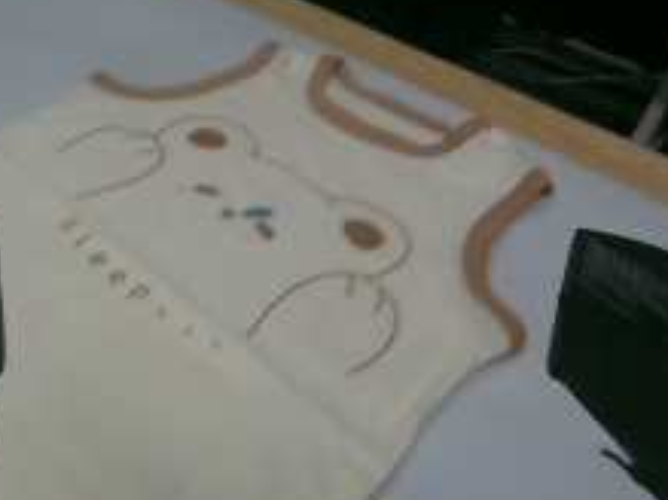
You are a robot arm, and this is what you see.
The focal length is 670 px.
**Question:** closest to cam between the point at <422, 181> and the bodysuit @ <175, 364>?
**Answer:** The bodysuit @ <175, 364> is closer.

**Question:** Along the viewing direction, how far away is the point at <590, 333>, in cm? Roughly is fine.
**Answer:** 9 centimetres or so.

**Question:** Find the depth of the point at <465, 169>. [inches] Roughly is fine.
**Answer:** Roughly 16 inches from the viewpoint.

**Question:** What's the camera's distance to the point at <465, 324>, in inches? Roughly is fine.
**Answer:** 12 inches from the camera.

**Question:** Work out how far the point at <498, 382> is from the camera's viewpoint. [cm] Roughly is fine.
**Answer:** 28 centimetres or so.

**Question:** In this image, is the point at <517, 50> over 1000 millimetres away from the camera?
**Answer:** yes

